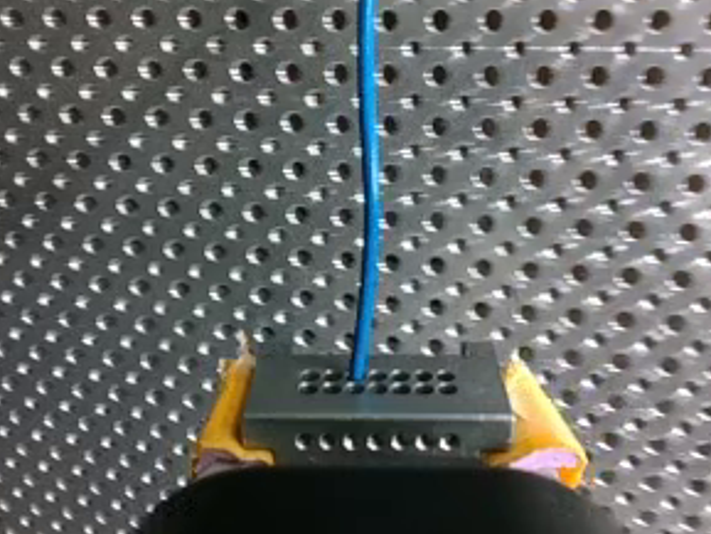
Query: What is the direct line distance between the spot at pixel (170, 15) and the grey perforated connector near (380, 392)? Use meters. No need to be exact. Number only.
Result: 0.23
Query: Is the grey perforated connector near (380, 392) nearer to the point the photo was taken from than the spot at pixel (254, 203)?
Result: Yes
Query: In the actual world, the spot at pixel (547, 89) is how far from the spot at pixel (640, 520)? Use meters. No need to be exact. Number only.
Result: 0.21
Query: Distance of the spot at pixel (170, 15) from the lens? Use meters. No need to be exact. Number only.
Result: 0.31
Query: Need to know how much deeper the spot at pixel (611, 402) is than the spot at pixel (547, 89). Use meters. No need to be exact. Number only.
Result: 0.04
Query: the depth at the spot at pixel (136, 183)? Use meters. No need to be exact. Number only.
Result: 0.33
